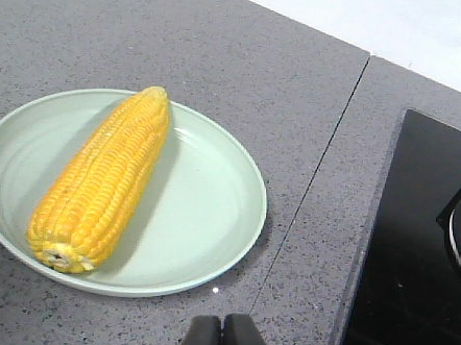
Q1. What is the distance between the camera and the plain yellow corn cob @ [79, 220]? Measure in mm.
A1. Its depth is about 296 millimetres.

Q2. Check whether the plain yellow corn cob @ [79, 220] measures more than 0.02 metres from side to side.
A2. Yes.

